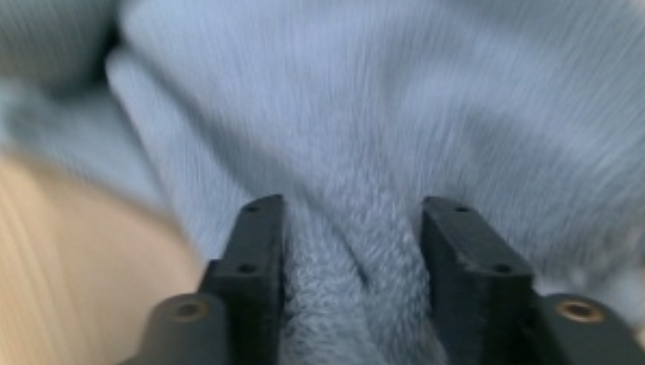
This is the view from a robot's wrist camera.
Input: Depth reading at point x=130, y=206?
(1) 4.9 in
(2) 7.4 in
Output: 2
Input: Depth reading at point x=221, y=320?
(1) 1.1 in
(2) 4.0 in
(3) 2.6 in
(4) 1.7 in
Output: 3
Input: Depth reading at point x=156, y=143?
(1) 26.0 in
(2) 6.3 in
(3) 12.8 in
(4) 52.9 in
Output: 2
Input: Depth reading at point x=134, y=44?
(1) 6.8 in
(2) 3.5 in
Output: 1
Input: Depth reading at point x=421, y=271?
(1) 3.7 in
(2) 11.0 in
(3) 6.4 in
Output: 1
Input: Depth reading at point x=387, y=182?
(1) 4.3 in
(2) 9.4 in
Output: 1
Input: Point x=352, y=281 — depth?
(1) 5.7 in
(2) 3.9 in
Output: 2
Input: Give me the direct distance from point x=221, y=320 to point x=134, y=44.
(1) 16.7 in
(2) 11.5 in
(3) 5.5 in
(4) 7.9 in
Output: 3
